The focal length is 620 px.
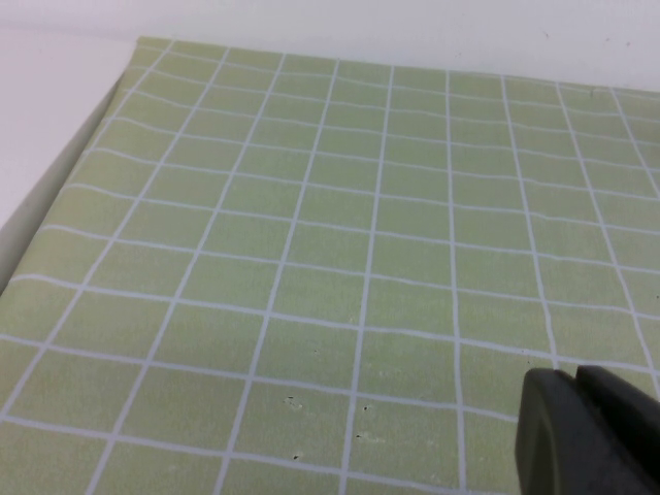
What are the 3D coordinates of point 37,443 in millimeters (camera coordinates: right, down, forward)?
(-137, 90, 299)

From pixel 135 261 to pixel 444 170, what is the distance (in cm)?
25.3

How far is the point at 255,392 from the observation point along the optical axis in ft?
1.08

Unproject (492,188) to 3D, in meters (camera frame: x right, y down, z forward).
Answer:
(0.131, -0.053, 0.492)

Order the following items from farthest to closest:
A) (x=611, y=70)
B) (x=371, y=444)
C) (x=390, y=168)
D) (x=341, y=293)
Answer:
1. (x=611, y=70)
2. (x=390, y=168)
3. (x=341, y=293)
4. (x=371, y=444)

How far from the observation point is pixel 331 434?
314 mm

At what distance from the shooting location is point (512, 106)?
59.5 cm

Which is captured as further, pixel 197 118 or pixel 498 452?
pixel 197 118

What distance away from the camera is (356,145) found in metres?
0.52

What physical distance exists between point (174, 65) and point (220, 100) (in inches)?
3.17

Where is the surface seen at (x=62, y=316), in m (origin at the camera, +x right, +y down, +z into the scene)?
(-0.151, 0.035, 0.360)

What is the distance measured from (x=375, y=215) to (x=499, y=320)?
4.76 inches

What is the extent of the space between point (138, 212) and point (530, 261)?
27.3cm

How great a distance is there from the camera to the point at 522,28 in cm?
61.5

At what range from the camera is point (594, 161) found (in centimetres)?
53.4

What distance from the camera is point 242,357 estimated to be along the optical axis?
0.35 metres

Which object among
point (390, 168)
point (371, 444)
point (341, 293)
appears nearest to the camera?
point (371, 444)

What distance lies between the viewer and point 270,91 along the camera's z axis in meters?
0.58

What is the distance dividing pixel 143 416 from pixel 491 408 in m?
0.18

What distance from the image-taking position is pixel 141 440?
305 millimetres

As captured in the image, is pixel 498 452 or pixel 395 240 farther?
pixel 395 240

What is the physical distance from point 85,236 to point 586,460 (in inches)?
15.19
